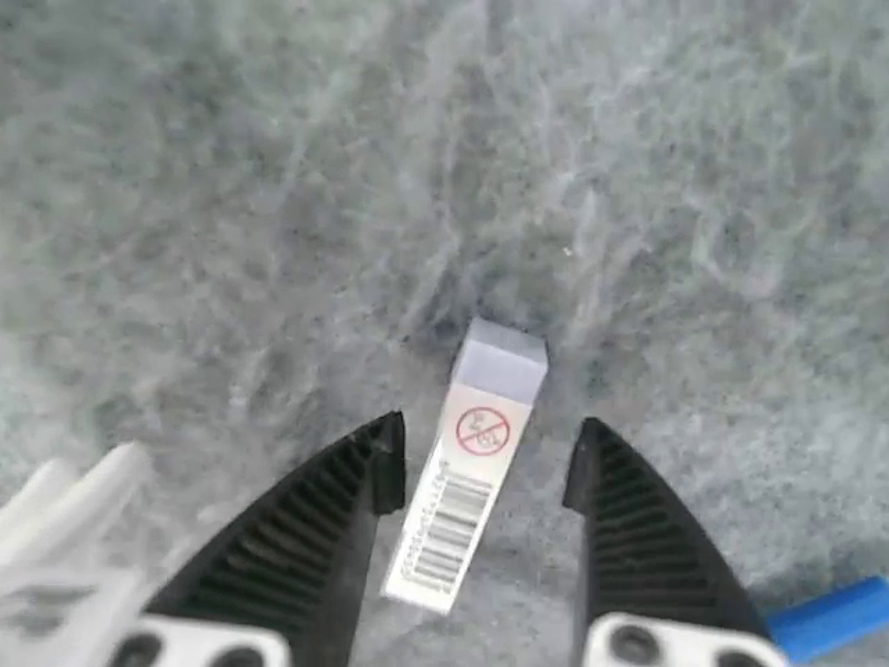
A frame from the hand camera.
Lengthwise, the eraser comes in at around 0.062 meters.
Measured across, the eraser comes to 0.015 meters.
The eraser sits 0.125 meters from the camera.
